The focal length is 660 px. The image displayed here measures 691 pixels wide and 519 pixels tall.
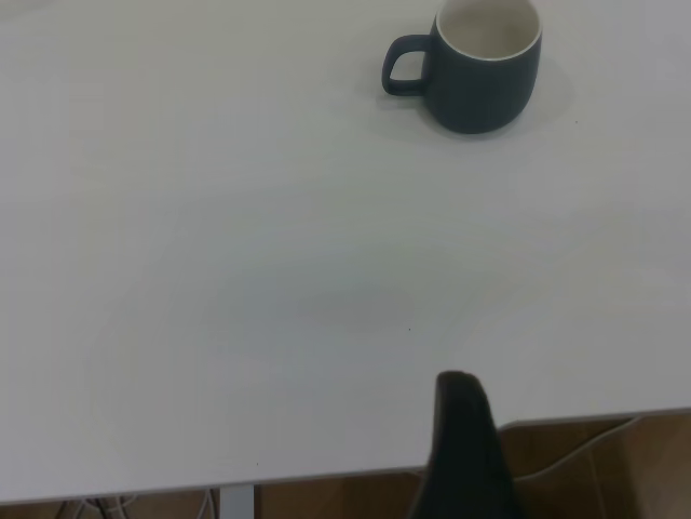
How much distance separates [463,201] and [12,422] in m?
0.37

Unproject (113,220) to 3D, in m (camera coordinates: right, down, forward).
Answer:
(-0.191, -0.038, 0.531)

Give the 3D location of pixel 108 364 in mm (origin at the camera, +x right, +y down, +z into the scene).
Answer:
(-176, 70, 479)

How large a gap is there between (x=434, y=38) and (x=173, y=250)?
0.26 meters

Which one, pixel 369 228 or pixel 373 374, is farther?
pixel 369 228

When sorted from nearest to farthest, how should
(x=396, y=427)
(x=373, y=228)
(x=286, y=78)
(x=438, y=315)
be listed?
(x=396, y=427) → (x=438, y=315) → (x=373, y=228) → (x=286, y=78)

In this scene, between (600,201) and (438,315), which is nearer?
(438,315)

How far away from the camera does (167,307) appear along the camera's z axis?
0.50 m

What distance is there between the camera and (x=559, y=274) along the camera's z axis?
50.4 cm

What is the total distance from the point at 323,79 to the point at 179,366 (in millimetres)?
281

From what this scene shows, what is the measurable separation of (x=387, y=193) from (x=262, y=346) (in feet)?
0.53

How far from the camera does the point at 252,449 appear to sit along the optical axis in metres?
0.45

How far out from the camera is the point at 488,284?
0.50 m

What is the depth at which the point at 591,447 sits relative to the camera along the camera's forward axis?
1355 mm

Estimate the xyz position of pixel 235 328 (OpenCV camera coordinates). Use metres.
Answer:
(-0.087, 0.045, 0.489)

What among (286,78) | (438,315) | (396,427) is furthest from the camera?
(286,78)

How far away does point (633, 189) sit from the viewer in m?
0.54

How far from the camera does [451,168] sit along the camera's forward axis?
0.55 m

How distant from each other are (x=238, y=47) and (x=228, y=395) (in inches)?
12.74

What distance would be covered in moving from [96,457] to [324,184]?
0.26 meters

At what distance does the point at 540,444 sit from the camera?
135.8 centimetres

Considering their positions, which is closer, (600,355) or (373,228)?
(600,355)

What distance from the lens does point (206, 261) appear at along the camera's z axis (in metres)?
0.51
